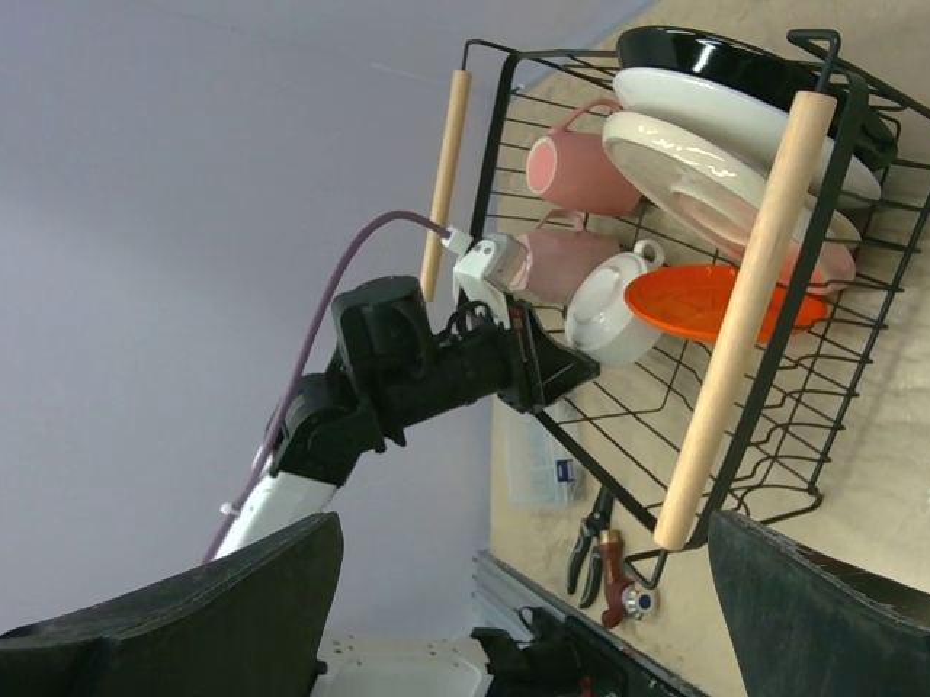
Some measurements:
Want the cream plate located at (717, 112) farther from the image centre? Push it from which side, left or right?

Left.

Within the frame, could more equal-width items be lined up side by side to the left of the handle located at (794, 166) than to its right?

Yes.

